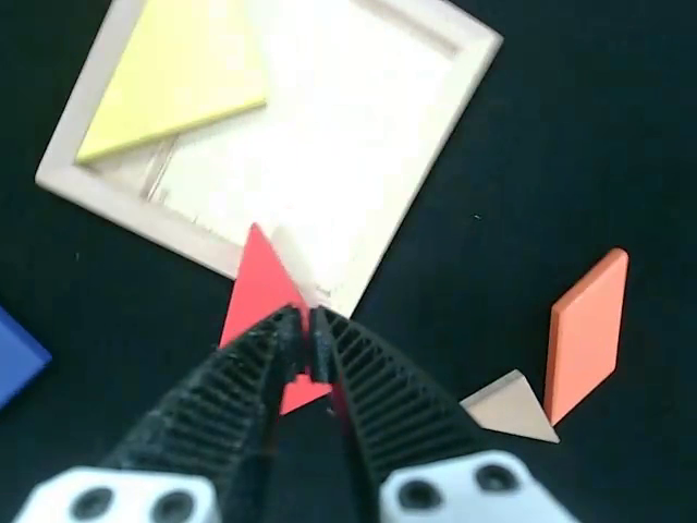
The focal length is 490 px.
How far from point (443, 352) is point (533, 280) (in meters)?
0.046

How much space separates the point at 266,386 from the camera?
0.101m

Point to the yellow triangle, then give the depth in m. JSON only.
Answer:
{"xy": [180, 71], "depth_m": 0.178}

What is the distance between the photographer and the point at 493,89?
0.190m

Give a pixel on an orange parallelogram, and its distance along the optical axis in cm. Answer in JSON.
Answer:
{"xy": [587, 328], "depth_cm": 19.4}

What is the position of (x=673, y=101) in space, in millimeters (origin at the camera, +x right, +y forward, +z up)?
(132, 197, 61)

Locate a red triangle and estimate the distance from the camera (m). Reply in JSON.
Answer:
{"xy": [263, 288], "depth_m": 0.187}

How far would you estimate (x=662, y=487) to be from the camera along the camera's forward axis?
0.218 meters

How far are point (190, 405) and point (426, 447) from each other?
0.144ft

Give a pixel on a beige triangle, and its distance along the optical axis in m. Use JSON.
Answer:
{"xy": [511, 409], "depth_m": 0.197}

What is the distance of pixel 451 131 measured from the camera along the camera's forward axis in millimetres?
190

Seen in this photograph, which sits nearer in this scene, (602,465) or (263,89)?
(263,89)

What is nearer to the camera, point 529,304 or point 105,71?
point 105,71

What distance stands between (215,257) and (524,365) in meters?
0.132

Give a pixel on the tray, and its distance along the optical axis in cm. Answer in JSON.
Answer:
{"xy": [427, 163], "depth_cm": 19.1}

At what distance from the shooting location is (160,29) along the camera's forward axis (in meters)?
0.176

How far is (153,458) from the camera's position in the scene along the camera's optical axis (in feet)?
0.268

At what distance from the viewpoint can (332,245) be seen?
190mm

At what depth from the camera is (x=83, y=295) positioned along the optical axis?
18.7cm

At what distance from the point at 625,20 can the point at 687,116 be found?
0.151 feet

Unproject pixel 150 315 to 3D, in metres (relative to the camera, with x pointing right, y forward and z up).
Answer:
(-0.073, 0.189, -0.023)
